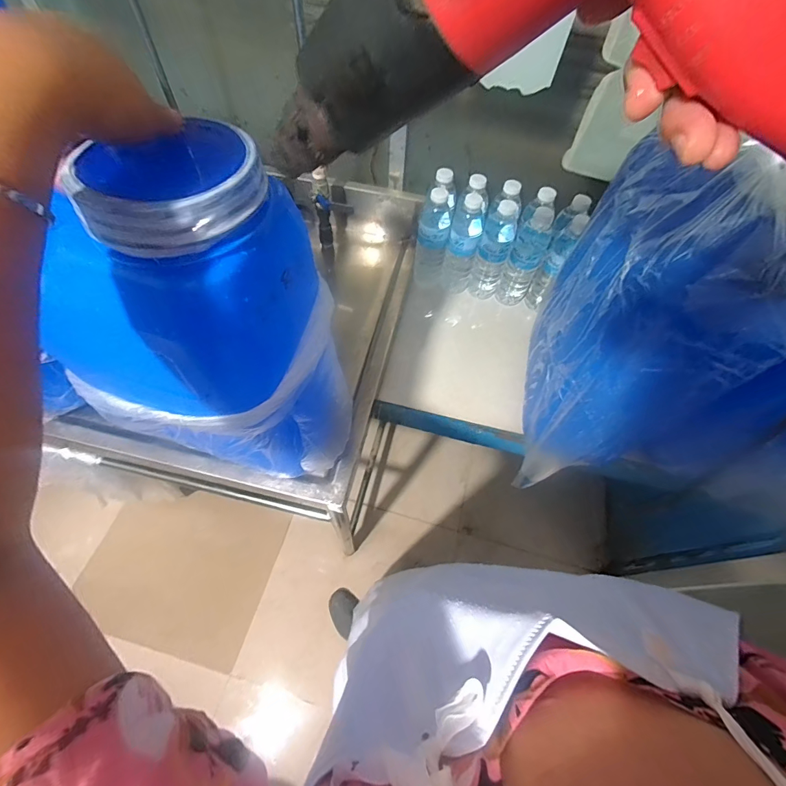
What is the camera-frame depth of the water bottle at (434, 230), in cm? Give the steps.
Opposite edges: (440, 186), (425, 285)
True span across the line of sight ≈ 20.0 cm
Span in the image = √((440 − 425)² + (285 − 186)²) = 100 px
Focal length ≈ 380 px
Distance from the camera = focal length × true span / span in the image = 380 × 20.0 / 100 = 76.0 cm
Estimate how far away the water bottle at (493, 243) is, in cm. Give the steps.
Opposite edges: (509, 199), (479, 298)
True span across the line of sight ≈ 20.6 cm
Span in the image = √((509 − 479)² + (298 − 199)²) = 103 px
Distance from the camera = focal length × true span / span in the image = 380 × 20.6 / 103 = 76.0 cm
